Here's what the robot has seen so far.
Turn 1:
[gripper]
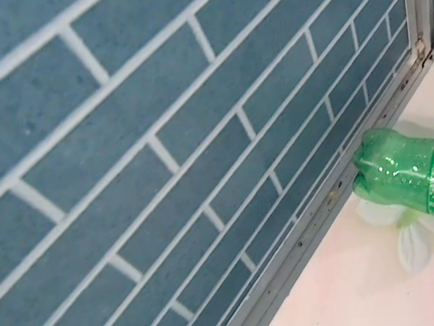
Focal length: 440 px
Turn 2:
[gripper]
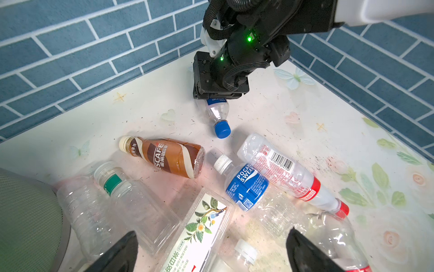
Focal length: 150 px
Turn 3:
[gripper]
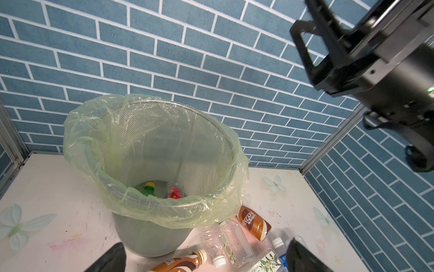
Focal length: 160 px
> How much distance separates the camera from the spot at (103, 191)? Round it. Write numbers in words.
Nineteen centimetres.
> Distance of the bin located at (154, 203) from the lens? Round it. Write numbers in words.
Nineteen centimetres.
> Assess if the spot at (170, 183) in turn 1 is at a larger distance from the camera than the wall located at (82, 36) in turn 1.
Yes.
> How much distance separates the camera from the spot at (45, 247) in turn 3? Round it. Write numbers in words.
Thirty-two centimetres.
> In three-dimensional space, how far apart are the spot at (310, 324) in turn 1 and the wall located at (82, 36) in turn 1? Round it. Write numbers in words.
Twenty-six centimetres.
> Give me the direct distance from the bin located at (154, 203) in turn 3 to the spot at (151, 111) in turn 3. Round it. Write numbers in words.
Twenty-four centimetres.
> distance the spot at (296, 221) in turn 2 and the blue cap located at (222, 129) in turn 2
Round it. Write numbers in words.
Twenty centimetres.
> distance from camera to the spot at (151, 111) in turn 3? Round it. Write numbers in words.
Thirty-eight centimetres.
